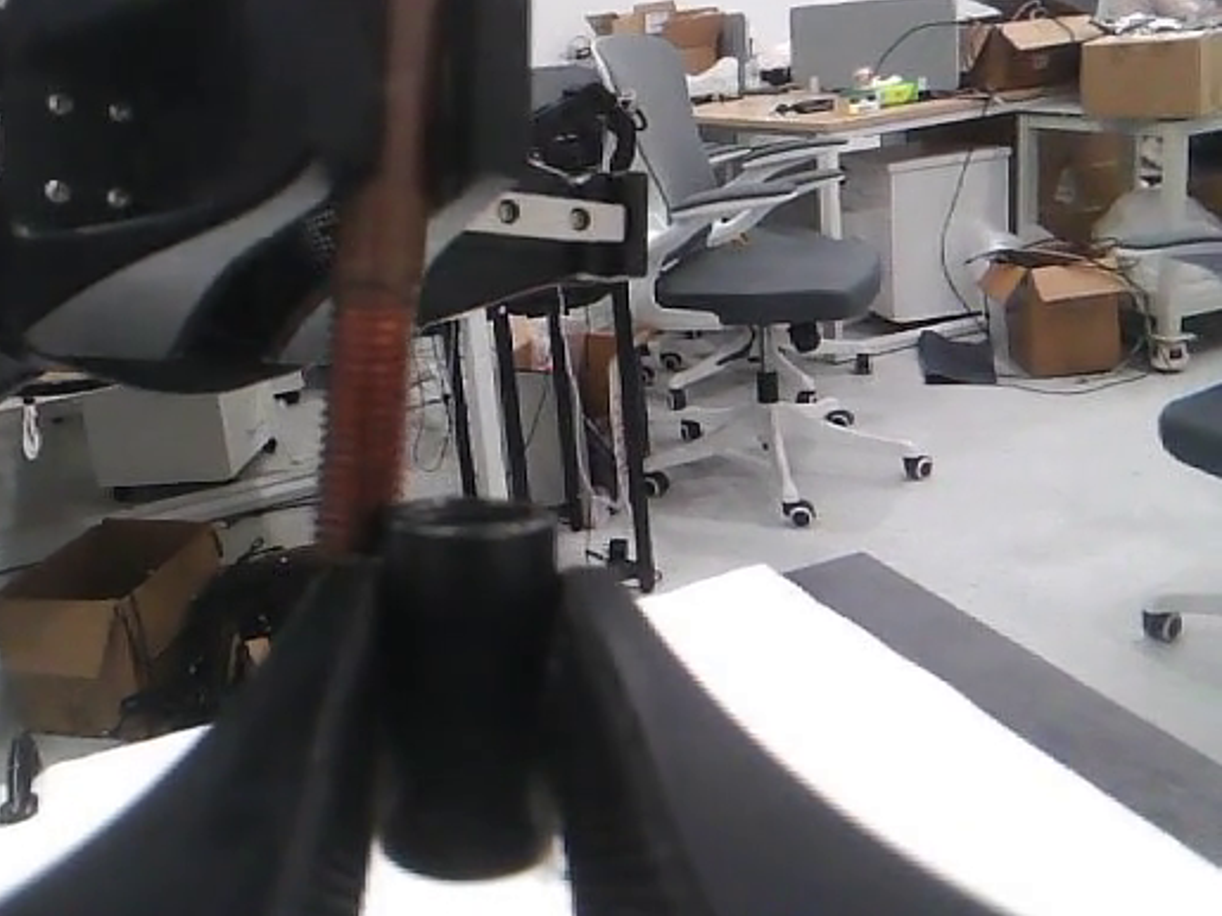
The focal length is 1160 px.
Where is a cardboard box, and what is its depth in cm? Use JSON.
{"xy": [79, 627], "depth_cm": 197.8}
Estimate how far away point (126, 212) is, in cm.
16.3
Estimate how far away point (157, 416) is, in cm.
309.7
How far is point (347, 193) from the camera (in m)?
0.121
